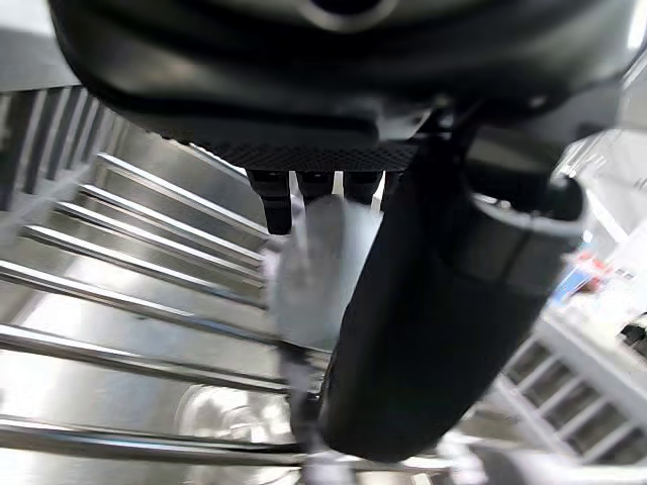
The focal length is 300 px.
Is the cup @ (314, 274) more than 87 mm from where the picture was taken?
yes

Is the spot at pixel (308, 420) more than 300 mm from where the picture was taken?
no

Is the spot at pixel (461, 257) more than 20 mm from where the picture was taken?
yes

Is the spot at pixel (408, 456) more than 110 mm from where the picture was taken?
no

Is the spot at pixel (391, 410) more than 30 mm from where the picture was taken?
yes

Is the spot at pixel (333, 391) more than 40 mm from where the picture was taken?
yes

